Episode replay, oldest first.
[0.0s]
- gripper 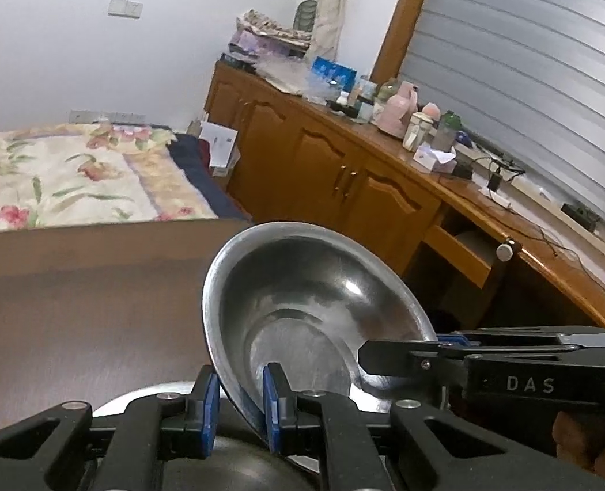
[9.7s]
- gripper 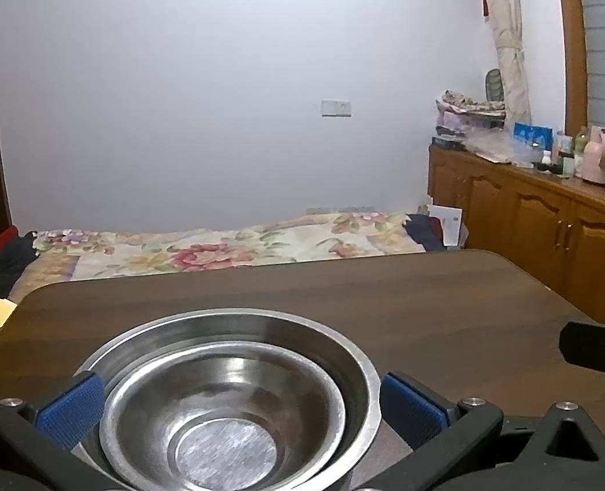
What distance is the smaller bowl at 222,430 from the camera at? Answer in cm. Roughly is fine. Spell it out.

Twenty-four centimetres

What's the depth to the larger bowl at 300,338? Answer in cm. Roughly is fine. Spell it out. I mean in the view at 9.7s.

Twenty-seven centimetres

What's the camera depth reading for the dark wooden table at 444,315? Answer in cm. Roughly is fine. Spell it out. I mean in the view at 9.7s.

Forty-four centimetres

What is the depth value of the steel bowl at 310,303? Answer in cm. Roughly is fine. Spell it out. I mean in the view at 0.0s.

Twenty-two centimetres

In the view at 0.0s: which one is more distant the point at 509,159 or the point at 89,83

The point at 89,83

